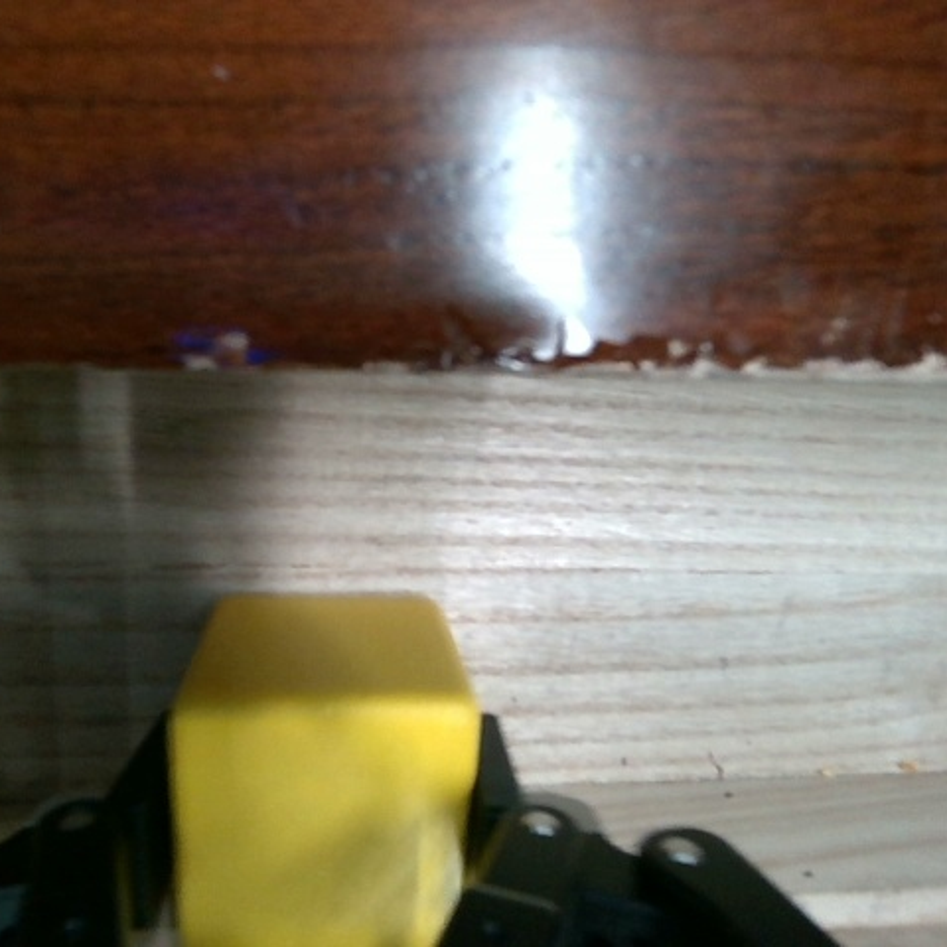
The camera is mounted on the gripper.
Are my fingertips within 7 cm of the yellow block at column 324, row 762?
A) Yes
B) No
A)
